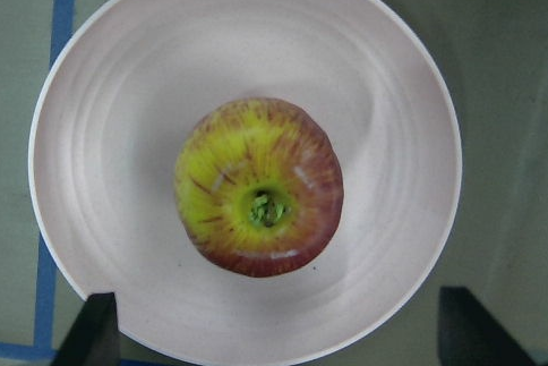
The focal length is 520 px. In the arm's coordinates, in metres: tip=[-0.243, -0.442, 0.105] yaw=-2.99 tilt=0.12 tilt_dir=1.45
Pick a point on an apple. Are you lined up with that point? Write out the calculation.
Apple: pixel (259, 187)
Going straight down, the gripper lands at: (269, 246)
Error right in the image ≈ -0.003 m
Error up in the image ≈ 0.022 m
Image right, in the arm's axes = (cos(yaw), sin(yaw)) = (cos(-2.99), sin(-2.99)) = (-0.989, -0.151)
Image up, in the arm's axes = (-sin(yaw), cos(yaw)) = (0.151, -0.989)
Move = error right × image right + error up × image up = -0.003 × (-0.989, -0.151) + 0.022 × (0.151, -0.989) = (0.006, -0.021) m
New position = tip + move = (-0.243, -0.442) + (0.006, -0.021) = (-0.237, -0.463) m
Length of the move = √(0.006² + (-0.021)²) = 0.022 m
Lined up (within 0.02 m)? 0.022 ≥ 0.02, so no
